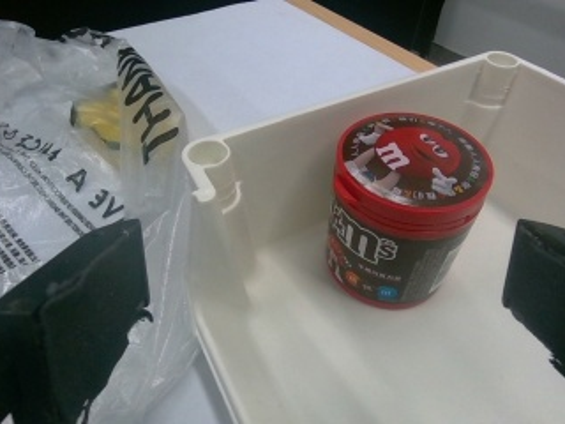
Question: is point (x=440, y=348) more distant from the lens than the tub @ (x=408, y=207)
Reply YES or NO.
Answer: YES

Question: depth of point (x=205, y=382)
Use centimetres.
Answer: Roughly 16.7 cm.

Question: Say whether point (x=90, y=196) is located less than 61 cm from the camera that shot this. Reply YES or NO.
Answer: YES

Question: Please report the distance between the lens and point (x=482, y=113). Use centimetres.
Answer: 22.1 cm or so.

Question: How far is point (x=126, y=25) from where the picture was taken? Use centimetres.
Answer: Point (x=126, y=25) sits about 44.4 cm away.

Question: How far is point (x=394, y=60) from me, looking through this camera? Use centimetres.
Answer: The camera is 37.3 cm from point (x=394, y=60).

